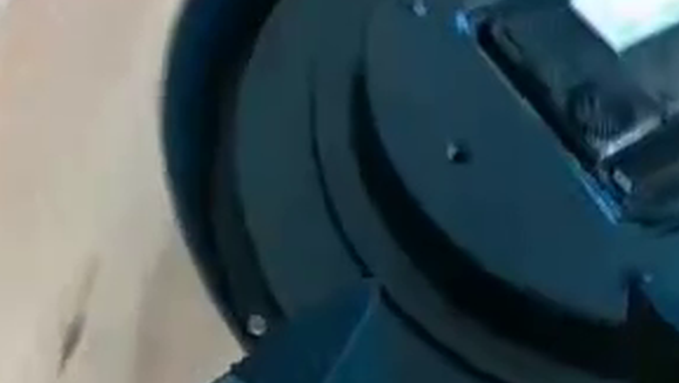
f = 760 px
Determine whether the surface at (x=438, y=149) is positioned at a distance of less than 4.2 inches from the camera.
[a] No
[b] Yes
a
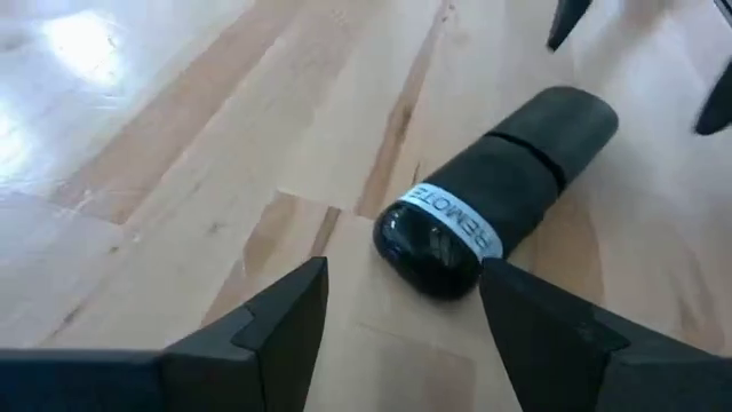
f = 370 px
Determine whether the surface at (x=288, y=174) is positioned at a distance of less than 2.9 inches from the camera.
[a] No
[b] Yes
a
